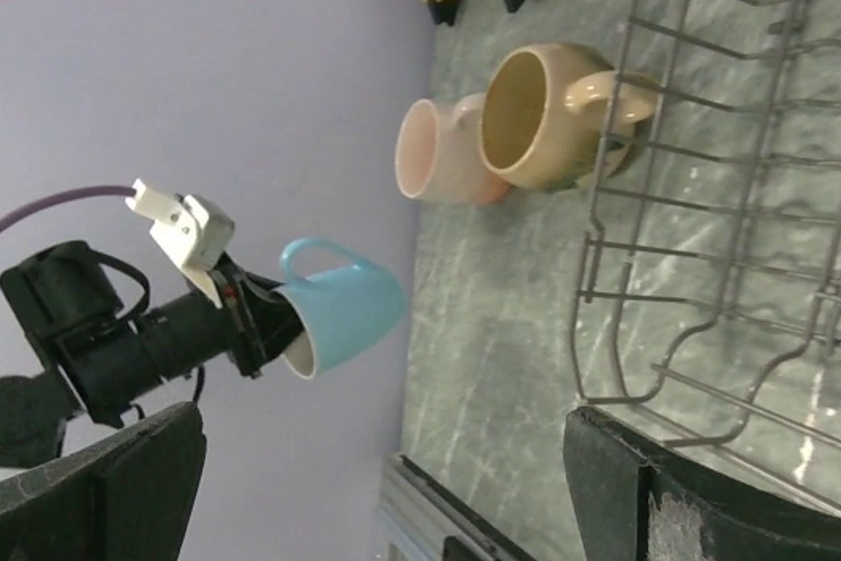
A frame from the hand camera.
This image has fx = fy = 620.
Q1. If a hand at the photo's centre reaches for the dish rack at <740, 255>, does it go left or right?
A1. Right

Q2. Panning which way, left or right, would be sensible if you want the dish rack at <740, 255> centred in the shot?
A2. Right

